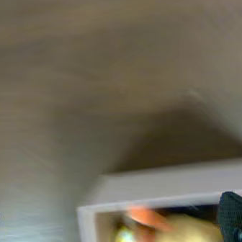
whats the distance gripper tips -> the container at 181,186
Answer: 13.9 centimetres
